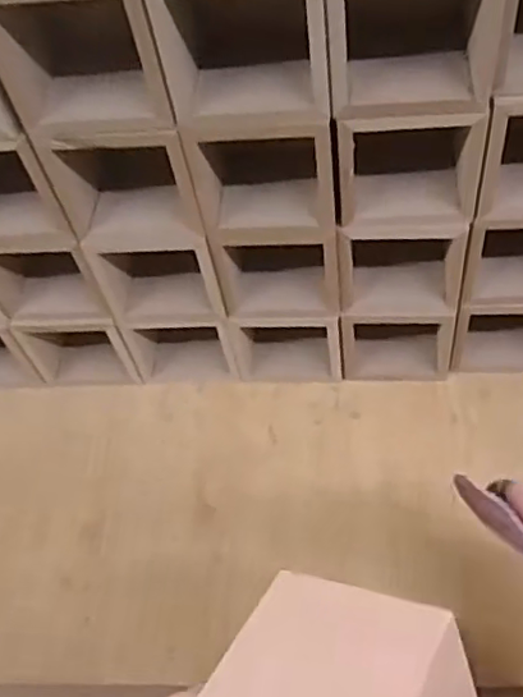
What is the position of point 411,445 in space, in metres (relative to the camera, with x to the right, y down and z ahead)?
(0.084, 0.055, 0.399)

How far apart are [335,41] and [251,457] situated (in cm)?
22.4

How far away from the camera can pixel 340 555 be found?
0.366 meters

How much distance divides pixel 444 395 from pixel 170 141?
21.4 centimetres

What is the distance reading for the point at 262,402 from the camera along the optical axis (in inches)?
16.84

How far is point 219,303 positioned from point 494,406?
16.6 cm

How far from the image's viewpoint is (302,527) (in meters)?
0.377

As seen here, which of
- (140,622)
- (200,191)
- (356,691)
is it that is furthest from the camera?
(140,622)

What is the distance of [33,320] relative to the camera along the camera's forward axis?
42.4 cm

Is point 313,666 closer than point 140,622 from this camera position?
Yes

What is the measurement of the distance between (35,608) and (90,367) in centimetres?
15.1

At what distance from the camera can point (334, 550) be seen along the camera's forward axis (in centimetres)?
36.8

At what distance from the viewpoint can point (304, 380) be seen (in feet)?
1.432

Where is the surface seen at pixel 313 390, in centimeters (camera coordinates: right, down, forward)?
(3.2, 2.6, 43.0)

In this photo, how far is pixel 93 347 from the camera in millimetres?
467

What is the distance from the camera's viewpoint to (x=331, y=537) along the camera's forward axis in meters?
0.372

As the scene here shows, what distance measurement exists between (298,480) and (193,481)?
0.191 feet

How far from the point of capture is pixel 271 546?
0.373m

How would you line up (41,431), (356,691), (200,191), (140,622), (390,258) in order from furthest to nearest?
(41,431) > (390,258) > (140,622) > (200,191) > (356,691)

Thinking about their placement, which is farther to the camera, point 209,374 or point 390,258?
point 209,374

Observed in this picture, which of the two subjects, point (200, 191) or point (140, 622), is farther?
point (140, 622)

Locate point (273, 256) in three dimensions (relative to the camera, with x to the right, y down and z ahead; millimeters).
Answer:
(7, -50, 403)

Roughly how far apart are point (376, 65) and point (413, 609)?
0.210 m
